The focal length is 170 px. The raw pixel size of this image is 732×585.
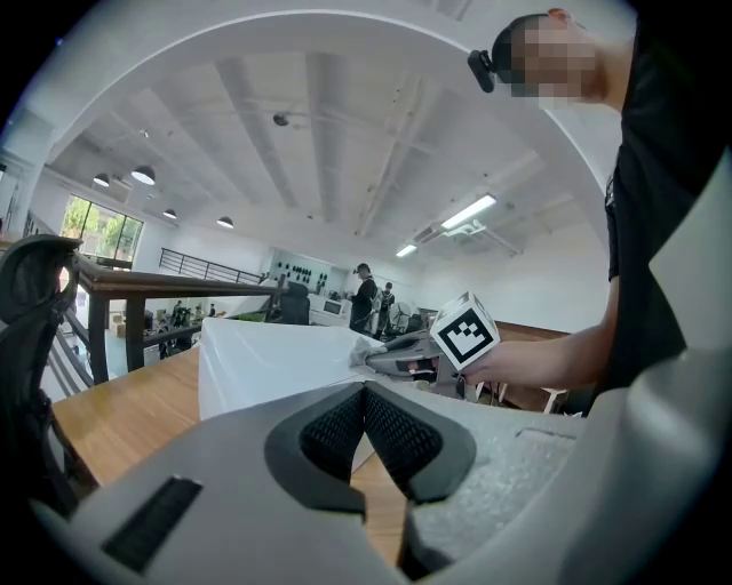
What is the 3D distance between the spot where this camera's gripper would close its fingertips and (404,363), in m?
0.146

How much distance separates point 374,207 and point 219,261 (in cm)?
565.3

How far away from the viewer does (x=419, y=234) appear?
3.841 meters

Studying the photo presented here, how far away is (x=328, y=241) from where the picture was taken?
5.668 metres

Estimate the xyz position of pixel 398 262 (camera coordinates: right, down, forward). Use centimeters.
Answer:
(117.6, -113.3, 602.0)

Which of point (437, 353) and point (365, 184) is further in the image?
point (365, 184)

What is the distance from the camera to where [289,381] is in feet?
0.624

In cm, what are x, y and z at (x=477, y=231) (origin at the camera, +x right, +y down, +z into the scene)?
(194.6, -109.3, 261.1)

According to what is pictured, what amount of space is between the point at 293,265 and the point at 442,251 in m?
4.893

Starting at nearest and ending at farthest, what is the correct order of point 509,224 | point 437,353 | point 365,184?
point 437,353
point 509,224
point 365,184

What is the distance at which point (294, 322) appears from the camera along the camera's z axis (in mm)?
1889

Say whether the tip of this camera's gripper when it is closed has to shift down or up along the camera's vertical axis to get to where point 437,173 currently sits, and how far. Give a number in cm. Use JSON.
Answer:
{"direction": "up", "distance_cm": 212.5}

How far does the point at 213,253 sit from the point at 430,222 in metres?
7.142

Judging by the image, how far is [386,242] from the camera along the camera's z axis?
236.15 inches

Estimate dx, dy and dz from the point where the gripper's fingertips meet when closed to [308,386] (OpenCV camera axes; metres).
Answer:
(-0.078, 0.060, 0.081)

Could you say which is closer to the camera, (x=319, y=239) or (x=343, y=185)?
(x=343, y=185)

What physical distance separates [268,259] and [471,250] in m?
6.407

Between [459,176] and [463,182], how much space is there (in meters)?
0.148

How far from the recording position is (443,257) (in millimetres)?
5217

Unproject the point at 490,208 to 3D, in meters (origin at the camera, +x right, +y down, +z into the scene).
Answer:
(2.273, -1.567, 2.575)

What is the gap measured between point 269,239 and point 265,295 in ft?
16.144

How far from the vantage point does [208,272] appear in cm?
500.4

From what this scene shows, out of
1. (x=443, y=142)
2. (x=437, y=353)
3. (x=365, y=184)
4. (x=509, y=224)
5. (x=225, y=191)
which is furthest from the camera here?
(x=225, y=191)

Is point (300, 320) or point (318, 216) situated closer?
point (300, 320)

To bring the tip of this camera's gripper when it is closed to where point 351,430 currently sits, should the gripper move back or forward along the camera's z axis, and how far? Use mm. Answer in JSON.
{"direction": "back", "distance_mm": 22}

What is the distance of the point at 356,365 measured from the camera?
28.4 centimetres

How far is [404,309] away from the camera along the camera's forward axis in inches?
229.41
